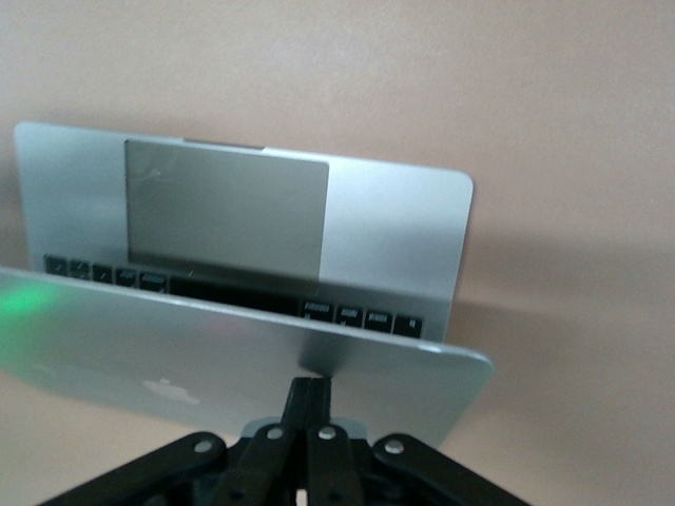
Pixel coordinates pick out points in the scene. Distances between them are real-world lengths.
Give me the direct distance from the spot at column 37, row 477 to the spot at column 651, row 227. 50.4 centimeters
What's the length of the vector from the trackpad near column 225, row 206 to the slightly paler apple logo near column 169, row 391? 11.5 centimeters
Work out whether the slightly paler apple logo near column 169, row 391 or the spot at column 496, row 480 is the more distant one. the spot at column 496, row 480
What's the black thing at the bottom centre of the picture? A robot gripper
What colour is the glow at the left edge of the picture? The glow is green.
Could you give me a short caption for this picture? A black robot gripper reaches toward the lid of a partly open silver laptop on a plain surface.
